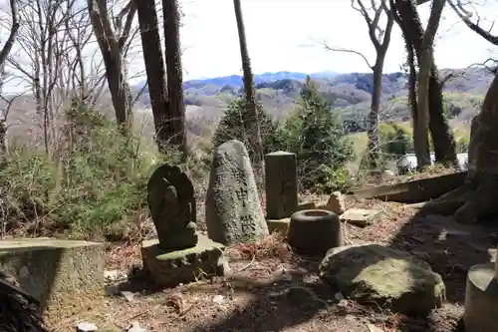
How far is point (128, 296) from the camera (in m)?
3.537
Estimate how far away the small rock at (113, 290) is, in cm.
366.0
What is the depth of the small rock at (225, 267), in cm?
385.5
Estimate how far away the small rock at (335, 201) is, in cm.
600.4
